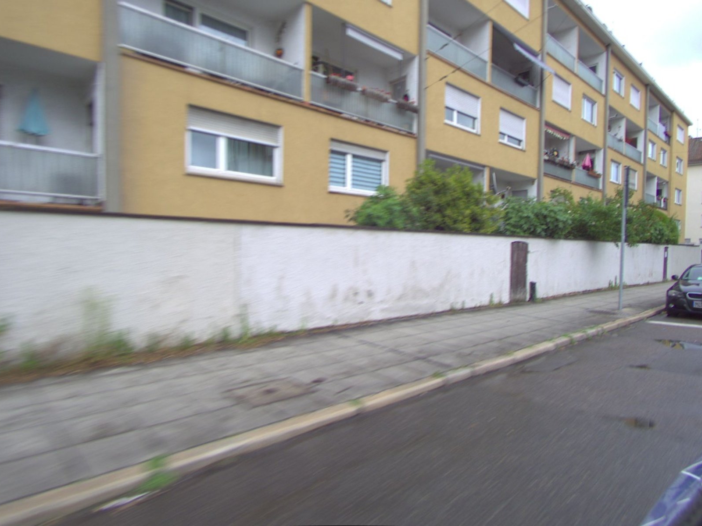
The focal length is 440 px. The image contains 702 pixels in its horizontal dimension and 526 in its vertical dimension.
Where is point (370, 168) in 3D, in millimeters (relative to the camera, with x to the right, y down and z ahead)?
(565, -2732, 13008)

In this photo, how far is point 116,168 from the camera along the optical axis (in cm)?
789

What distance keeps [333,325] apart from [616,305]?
9.21 m

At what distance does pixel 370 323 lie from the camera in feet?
26.9

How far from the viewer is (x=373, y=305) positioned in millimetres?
8339

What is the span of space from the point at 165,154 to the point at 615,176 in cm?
2903

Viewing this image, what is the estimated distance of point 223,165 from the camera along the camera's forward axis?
381 inches

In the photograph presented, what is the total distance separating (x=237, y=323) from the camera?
20.8ft

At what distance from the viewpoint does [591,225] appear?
16348mm

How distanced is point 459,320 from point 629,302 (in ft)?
24.4

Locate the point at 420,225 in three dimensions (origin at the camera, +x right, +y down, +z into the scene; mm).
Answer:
(1613, -832, 10107)

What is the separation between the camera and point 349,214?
9774 mm

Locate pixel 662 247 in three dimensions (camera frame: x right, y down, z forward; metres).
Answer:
(16.58, -0.81, 23.39)

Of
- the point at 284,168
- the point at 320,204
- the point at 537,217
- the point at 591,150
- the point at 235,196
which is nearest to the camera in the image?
the point at 235,196

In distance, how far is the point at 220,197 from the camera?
9.51 meters

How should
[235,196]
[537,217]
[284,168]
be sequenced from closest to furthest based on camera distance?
[235,196] → [284,168] → [537,217]

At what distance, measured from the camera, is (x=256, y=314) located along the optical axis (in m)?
6.61

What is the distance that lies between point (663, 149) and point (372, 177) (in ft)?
114

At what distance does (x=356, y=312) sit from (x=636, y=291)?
46.1ft

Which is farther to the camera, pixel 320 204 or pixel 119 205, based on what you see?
pixel 320 204

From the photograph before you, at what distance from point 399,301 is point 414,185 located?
3.15m

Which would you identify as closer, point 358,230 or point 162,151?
point 358,230

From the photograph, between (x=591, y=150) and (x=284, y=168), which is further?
(x=591, y=150)
